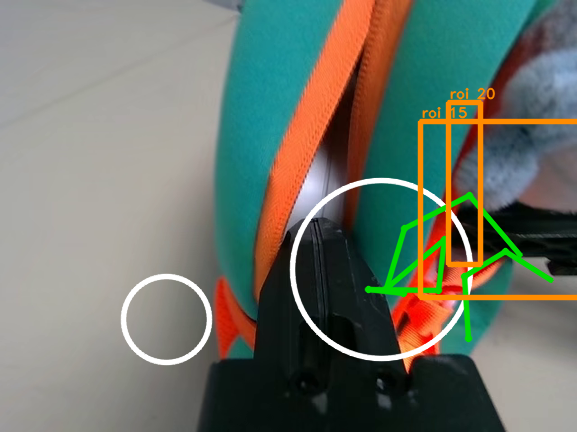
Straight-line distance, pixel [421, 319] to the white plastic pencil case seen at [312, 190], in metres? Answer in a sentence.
Taking depth into account, pixel [421, 319] and the white plastic pencil case seen at [312, 190] are 0.10m apart.
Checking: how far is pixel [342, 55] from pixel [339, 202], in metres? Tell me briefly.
The distance separating pixel [342, 55] and pixel [339, 202] is roughly 0.04m.
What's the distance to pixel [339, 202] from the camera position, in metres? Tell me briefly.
Pixel [339, 202] appears at a camera distance of 0.11m.
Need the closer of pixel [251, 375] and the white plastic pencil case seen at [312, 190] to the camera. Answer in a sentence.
Of the two, pixel [251, 375] and the white plastic pencil case seen at [312, 190], the one nearest the camera is pixel [251, 375].
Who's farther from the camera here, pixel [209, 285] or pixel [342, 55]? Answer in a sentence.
Of pixel [209, 285] and pixel [342, 55], the one sitting further away is pixel [209, 285].
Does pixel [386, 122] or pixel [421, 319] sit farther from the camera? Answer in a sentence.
When pixel [386, 122] and pixel [421, 319] are compared by camera distance, the farther is pixel [421, 319].
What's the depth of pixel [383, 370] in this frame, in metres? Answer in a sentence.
From where the picture was taken, pixel [383, 370] is about 0.06m away.
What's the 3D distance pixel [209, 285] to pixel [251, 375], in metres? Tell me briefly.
Straight-line distance, pixel [209, 285] to pixel [251, 375]: 0.21m.
